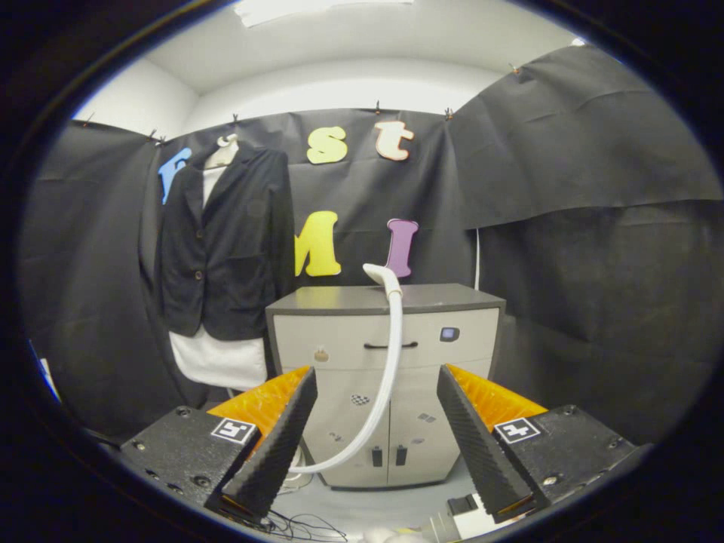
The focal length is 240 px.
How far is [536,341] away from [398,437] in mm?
646

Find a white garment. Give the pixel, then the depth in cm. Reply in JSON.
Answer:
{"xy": [216, 358], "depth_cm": 56.4}

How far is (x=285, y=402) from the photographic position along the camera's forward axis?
101mm

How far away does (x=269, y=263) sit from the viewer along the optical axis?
0.617m

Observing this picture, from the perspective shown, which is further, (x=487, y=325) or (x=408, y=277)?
(x=408, y=277)

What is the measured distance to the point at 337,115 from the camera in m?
1.026

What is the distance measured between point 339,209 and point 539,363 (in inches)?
44.84

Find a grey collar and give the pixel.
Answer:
(453, 526)

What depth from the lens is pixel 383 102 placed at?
3.335 ft

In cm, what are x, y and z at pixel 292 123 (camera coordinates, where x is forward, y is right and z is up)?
(102.5, -39.4, 90.8)

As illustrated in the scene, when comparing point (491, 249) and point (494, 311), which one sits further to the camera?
point (491, 249)

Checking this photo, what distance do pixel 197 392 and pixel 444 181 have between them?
2032mm

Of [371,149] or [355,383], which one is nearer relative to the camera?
[355,383]

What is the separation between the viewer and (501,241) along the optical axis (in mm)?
900

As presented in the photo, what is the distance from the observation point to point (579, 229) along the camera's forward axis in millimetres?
504

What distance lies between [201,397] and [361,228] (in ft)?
5.168

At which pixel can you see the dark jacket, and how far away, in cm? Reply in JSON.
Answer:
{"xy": [223, 241], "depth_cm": 57.4}

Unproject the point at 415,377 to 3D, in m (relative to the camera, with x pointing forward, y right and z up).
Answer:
(0.528, 0.127, -0.296)

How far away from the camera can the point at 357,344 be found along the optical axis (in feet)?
1.673

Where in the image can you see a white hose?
(390,370)

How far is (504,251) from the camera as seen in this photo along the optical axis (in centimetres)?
88.5
